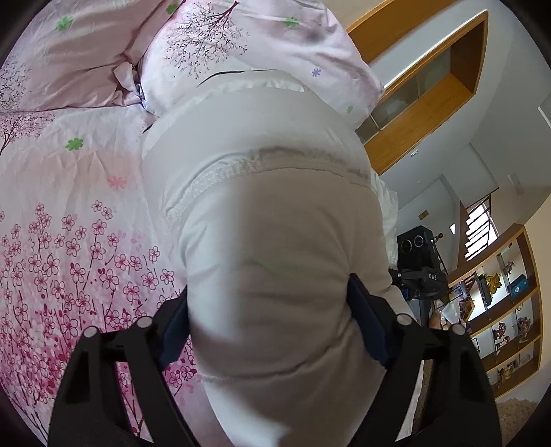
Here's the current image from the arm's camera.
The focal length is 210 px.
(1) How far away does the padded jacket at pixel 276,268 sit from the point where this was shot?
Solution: 8.5 centimeters
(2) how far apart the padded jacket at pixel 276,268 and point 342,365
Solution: 6.0 centimeters
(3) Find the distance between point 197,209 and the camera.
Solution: 9.6 centimeters
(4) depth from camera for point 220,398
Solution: 7.4 centimeters
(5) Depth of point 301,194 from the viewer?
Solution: 9.3 centimeters
